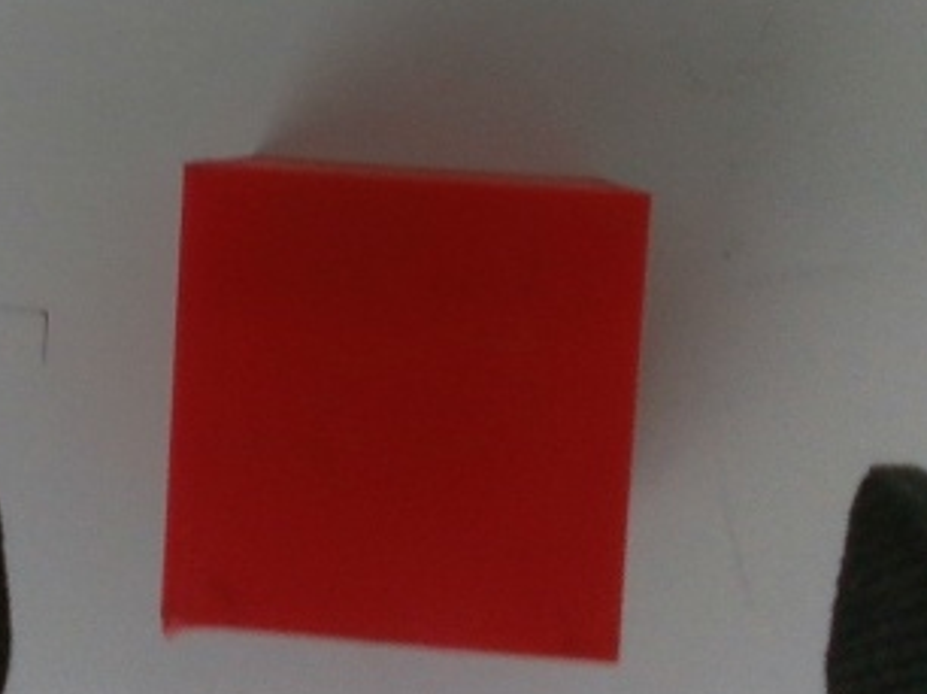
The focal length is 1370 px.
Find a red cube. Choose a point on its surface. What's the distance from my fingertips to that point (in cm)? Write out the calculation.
Where the fingertips would meet: at (416, 574), depth ≈ 11.9 cm
Red cube: at (410, 301), depth ≈ 14.3 cm
Forward = object depth - fingertip depth = 14.3 - 11.9 = 2.4 cm
Right of the fingertips ≈ 0.1 cm
Down from the fingertips ≈ -2.2 cm
Straight-line distance = √(forward² + right² + down²) = √(2.4² + 0.1² + (-2.2)²) = 3.3 cm
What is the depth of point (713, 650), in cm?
19.5
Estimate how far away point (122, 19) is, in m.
0.192
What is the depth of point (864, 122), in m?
0.186
